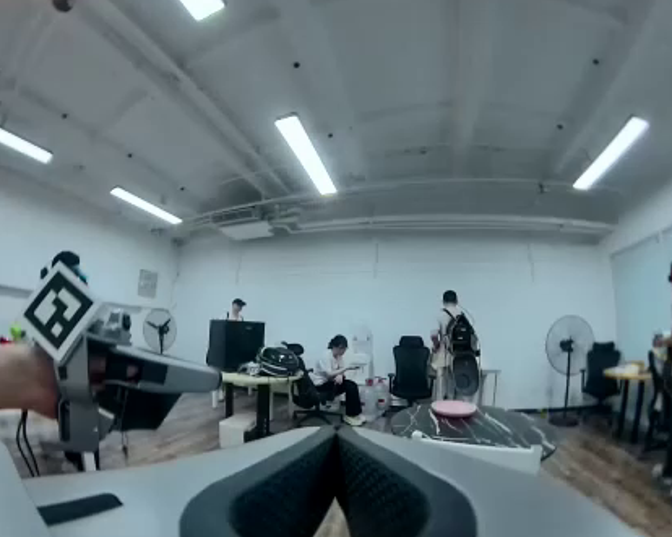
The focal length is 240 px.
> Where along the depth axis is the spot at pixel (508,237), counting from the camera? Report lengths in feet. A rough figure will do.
roughly 11 feet
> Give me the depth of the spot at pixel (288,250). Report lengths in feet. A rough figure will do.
roughly 14 feet
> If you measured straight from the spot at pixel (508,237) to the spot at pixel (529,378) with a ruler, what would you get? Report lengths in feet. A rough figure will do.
roughly 7 feet
